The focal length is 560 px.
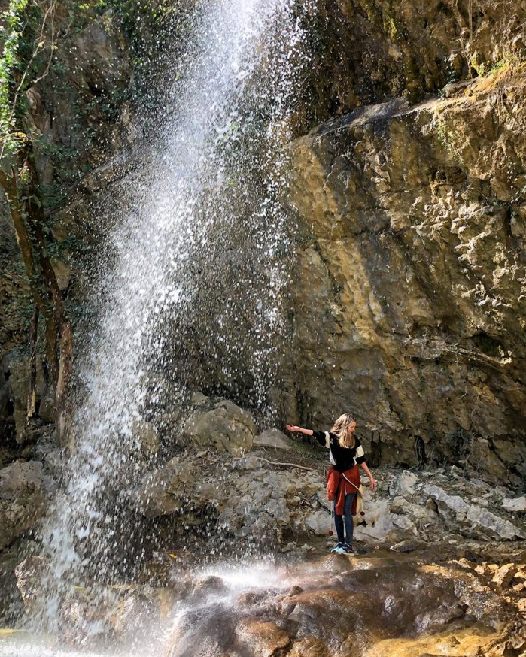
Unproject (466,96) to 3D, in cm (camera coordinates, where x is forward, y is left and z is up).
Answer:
(601, -222, 253)

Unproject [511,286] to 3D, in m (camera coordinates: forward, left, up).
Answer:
(6.23, -2.76, 0.48)

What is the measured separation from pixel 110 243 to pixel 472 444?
6.98 meters

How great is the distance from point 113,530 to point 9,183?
526 cm

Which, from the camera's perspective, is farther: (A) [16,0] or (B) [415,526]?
(A) [16,0]

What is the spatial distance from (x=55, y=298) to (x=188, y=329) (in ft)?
7.57

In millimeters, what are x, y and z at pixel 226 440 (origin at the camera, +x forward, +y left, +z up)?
(8520, 565, -1711)

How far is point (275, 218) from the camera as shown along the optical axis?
8540mm

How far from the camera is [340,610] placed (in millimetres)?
4420

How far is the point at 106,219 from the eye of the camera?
1032 centimetres

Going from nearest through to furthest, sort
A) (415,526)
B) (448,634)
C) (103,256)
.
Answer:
(448,634)
(415,526)
(103,256)

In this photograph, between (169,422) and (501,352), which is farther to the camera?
(169,422)

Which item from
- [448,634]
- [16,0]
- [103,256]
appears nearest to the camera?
[448,634]

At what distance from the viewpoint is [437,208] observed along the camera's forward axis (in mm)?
6657

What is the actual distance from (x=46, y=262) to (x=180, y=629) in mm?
6665

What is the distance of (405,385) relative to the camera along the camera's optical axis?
776 cm

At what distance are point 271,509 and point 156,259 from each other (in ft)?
15.5

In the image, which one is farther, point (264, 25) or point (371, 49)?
point (264, 25)

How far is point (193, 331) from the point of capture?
981cm

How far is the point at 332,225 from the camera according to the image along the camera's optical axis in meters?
7.74

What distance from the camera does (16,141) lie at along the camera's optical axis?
845 centimetres

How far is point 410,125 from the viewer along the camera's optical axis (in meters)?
6.52

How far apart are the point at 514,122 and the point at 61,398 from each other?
7440 millimetres
